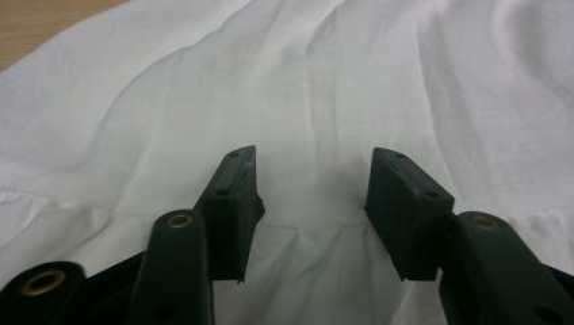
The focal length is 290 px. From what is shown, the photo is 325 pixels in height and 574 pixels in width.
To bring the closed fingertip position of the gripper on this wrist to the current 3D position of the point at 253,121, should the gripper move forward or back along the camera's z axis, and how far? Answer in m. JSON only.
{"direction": "forward", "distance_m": 0.025}

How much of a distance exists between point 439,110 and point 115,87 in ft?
0.521

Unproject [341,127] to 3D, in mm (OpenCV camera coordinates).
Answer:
(25, -16, 135)

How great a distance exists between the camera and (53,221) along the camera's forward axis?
0.093 metres

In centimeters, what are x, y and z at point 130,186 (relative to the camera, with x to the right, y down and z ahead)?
(-6.6, 1.0, 12.3)

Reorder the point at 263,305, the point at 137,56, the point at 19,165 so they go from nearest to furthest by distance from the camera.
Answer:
the point at 263,305 < the point at 19,165 < the point at 137,56

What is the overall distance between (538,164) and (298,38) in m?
0.128

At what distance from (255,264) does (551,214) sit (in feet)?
0.329

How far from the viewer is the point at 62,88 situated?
0.469 ft

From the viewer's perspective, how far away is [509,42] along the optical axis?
160 mm

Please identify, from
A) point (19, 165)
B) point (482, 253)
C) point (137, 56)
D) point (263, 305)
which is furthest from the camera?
point (137, 56)

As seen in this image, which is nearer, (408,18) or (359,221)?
(359,221)

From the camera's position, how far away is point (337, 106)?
5.56 inches

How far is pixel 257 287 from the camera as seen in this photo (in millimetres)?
91

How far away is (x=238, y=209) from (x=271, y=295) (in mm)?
33

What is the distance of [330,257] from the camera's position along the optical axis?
95 mm

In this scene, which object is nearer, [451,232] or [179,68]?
[451,232]

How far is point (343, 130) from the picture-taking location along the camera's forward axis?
13.3cm

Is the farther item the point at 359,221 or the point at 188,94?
the point at 188,94

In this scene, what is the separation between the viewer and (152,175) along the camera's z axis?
0.410ft

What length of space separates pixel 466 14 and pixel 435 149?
0.096 meters

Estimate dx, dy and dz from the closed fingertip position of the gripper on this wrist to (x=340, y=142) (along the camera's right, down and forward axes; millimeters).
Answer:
(12, -16, 8)

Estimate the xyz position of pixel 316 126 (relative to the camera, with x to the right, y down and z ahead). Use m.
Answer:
(0.013, -0.017, 0.136)

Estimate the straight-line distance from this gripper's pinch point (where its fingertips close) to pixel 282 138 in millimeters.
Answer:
25

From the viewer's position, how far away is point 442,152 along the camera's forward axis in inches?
5.19

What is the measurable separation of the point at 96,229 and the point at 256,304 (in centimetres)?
5.8

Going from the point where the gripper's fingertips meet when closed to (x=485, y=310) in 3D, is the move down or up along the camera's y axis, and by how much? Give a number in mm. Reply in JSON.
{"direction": "down", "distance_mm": 20}
